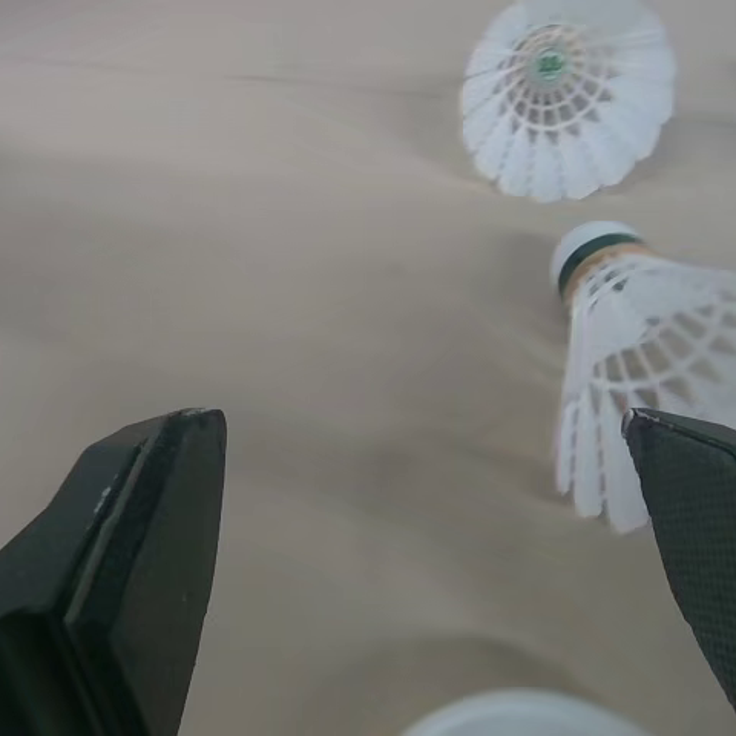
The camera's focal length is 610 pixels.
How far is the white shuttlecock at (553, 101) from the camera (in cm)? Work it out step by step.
Real span ≈ 7.3 cm
Endpoints: (462, 101), (672, 101)
Apparent span = 672 − 462 = 210 px
Distance from the camera = focal length × real span / apparent span = 610 × 7.3 / 210 = 21.2 cm
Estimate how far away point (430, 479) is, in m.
0.145
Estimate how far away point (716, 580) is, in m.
0.076
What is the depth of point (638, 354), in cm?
16.1
